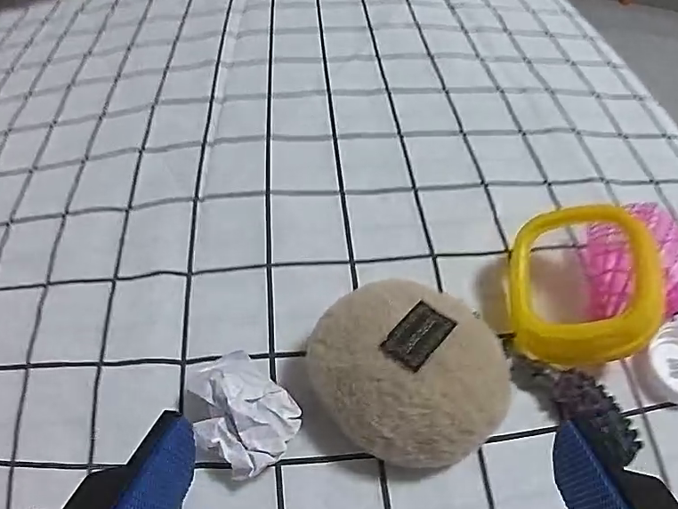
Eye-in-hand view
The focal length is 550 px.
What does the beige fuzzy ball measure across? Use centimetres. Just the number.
7

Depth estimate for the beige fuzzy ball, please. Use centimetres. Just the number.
18

